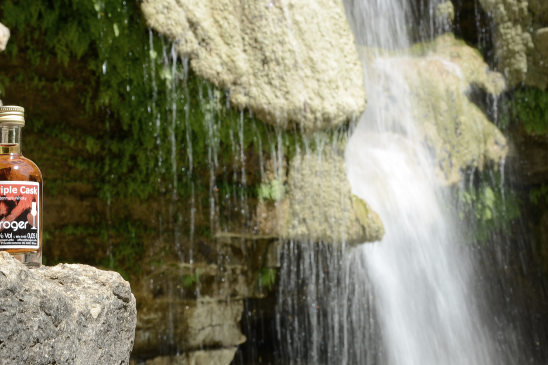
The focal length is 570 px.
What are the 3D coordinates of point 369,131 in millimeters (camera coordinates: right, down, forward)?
(1312, -706, 7893)

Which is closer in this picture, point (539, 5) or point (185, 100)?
point (185, 100)

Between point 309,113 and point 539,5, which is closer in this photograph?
point 309,113

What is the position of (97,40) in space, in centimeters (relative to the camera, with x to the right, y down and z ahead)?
(-150, -121, 485)

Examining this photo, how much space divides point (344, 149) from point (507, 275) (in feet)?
15.6

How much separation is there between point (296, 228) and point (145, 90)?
6.31 ft

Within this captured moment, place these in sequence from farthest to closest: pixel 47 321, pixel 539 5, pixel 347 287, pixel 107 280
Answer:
pixel 539 5 > pixel 347 287 > pixel 107 280 > pixel 47 321

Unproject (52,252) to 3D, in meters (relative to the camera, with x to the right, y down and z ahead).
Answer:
(-1.94, 0.62, 4.98)

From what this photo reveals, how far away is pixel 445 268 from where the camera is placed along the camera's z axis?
7.76 m

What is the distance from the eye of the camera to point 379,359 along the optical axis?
24.1ft

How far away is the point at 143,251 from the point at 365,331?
11.2 feet

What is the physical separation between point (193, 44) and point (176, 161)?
1094 mm

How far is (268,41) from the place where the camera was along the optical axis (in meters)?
5.25

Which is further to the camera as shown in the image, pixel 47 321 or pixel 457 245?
pixel 457 245

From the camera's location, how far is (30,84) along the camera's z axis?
4812 mm

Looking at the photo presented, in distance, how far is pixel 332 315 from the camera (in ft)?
24.4

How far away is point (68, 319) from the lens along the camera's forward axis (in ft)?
5.13

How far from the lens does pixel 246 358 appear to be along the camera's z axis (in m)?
7.61

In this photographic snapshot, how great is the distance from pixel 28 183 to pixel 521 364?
8.54 metres

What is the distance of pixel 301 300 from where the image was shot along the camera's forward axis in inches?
286

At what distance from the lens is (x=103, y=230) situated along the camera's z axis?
5185 mm

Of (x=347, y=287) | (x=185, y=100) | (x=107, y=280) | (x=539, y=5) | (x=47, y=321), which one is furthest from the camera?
(x=539, y=5)

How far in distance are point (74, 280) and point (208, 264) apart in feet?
12.7
